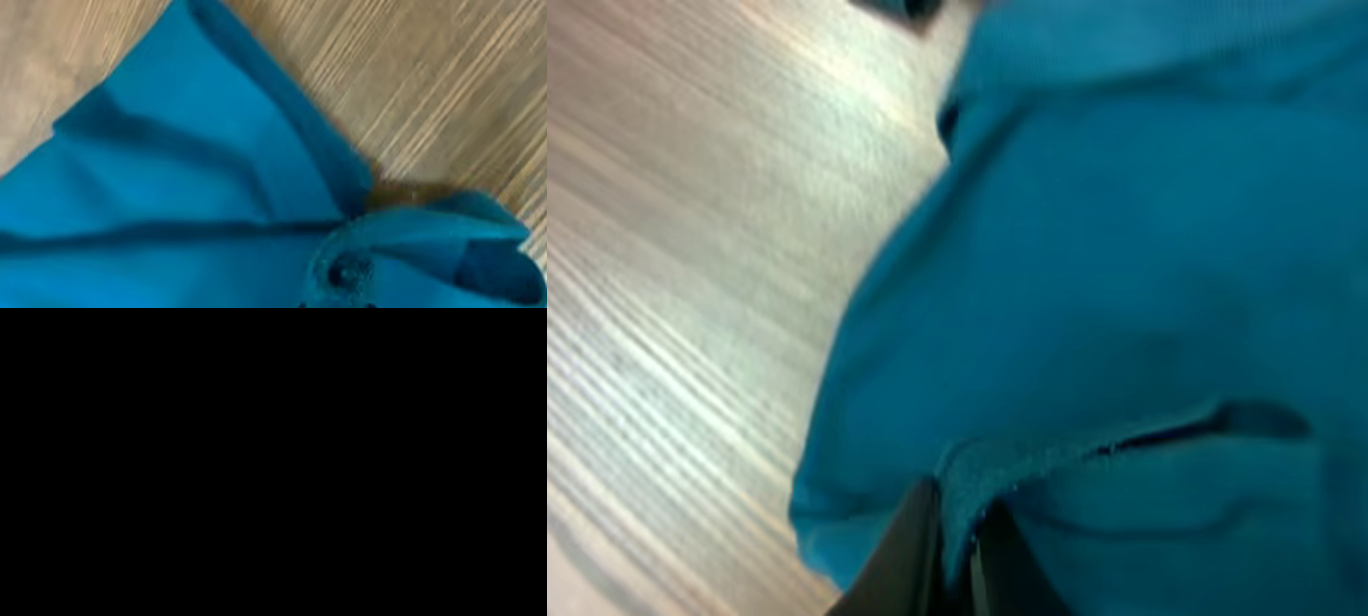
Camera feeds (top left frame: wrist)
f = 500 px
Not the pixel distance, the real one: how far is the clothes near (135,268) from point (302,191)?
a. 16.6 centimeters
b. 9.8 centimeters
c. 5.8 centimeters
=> b
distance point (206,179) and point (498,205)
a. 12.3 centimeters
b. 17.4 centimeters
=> a
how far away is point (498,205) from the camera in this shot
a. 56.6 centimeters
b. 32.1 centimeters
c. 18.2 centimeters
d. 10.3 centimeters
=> c
